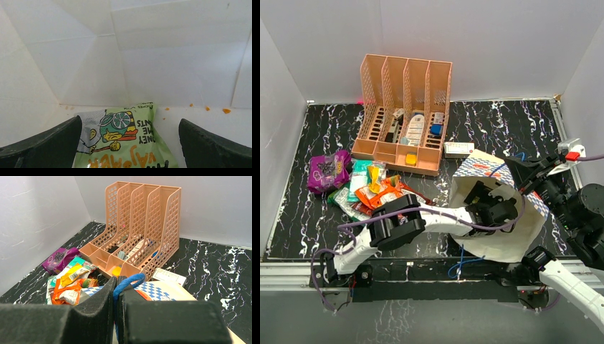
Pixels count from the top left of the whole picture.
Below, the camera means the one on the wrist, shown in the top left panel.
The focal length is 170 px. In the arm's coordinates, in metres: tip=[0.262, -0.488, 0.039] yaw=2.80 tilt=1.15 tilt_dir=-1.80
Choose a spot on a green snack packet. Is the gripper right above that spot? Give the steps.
Green snack packet: pixel (125, 167)
Spot straight below the gripper: (129, 122)
Error right in the image: about 0.000 m
Error up in the image: about -0.037 m
Image right, in the arm's axes = (cos(yaw), sin(yaw)) = (cos(2.80), sin(2.80)) = (-0.942, 0.335)
Image up, in the arm's axes = (-sin(yaw), cos(yaw)) = (-0.335, -0.942)
Move = error right * image right + error up * image up = 0.000 * (-0.942, 0.335) + (-0.037) * (-0.335, -0.942) = (0.012, 0.035) m
Goal = tip + move = (0.262, -0.488) + (0.012, 0.035) = (0.274, -0.453) m
Length of the move = sqrt(0.012^2 + 0.035^2) = 0.037 m
Lined up (within 0.02 m)? 0.037 >= 0.02, so no
